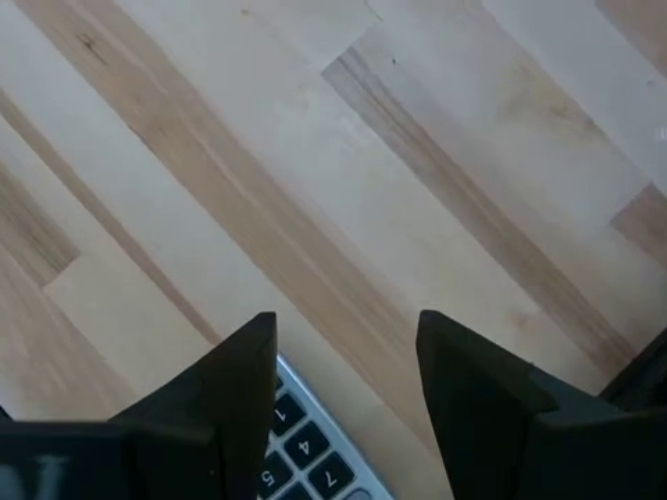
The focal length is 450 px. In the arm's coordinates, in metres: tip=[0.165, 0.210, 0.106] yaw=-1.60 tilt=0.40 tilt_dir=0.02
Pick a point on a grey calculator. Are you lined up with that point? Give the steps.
Grey calculator: pixel (303, 445)
Where the gripper would land: (326, 297)
Offset right in the picture ≈ -0.011 m
Offset up in the picture ≈ -0.065 m
Picture right, in the arm's axes = (cos(yaw), sin(yaw)) = (cos(-1.60), sin(-1.60)) = (-0.029, -1.000)
Picture up, in the arm's axes = (-sin(yaw), cos(yaw)) = (1.000, -0.029)
Move = offset right × picture right + offset up × picture up = -0.011 × (-0.029, -1.000) + (-0.065) × (1.000, -0.029) = (-0.065, 0.013) m
New position = tip + move = (0.165, 0.210) + (-0.065, 0.013) = (0.100, 0.223) m
Distance to move = √((-0.065)² + 0.013²) = 0.066 m
Lined up (within 0.02 m)? 0.066 ≥ 0.02, so no
